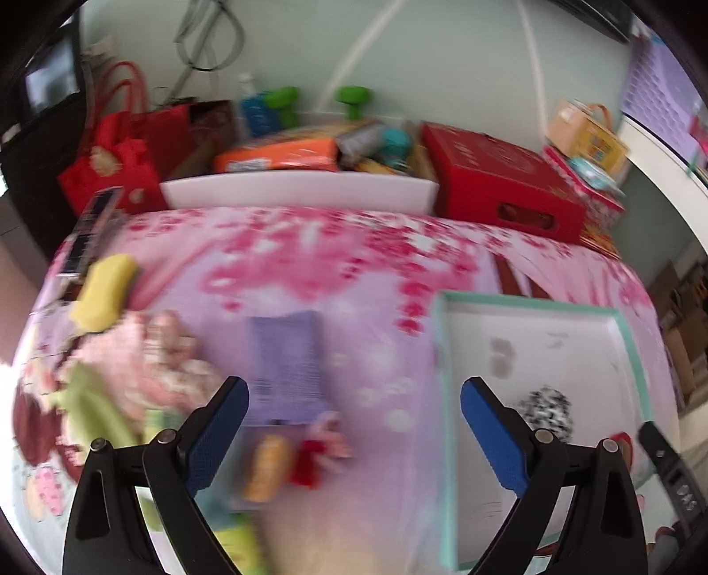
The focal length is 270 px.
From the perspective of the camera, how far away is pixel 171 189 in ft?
1.08

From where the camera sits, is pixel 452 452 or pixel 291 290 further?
pixel 291 290

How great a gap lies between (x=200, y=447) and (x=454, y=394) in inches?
7.79

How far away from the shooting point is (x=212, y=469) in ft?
0.23

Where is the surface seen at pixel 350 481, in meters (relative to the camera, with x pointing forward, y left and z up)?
(0.168, 0.002, -0.129)

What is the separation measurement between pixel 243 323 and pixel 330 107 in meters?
0.53

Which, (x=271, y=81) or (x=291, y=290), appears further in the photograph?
(x=271, y=81)

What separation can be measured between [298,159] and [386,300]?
0.740ft

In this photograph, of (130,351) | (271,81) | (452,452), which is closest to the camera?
(452,452)

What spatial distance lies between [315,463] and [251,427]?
2.29 inches

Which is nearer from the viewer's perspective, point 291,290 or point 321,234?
point 291,290

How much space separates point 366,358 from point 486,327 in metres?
0.13

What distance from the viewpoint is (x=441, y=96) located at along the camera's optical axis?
455mm

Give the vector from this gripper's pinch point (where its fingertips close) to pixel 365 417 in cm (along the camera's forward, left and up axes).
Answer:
(6.7, -1.0, -5.3)

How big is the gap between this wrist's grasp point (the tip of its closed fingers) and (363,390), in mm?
87

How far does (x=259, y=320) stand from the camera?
236 millimetres

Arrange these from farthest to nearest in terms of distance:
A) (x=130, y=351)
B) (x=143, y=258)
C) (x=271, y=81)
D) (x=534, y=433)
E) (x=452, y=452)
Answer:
1. (x=271, y=81)
2. (x=143, y=258)
3. (x=130, y=351)
4. (x=452, y=452)
5. (x=534, y=433)

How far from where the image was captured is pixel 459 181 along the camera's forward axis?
1.218ft

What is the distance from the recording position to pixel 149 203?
0.35 m

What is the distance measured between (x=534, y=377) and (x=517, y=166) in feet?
1.36

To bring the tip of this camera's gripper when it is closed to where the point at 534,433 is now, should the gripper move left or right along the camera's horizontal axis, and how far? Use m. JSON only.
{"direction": "right", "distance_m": 0.059}

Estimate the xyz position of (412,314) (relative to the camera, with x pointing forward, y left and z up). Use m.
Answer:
(0.255, -0.057, -0.010)

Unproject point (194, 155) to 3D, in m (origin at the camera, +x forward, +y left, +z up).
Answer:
(0.389, 0.296, 0.279)

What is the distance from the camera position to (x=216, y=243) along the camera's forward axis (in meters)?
0.29

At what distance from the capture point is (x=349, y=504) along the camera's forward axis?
15.7 cm

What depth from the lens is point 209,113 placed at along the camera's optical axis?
1.310ft

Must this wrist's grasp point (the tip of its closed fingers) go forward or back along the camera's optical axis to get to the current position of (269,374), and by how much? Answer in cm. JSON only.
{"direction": "forward", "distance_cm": 5.8}
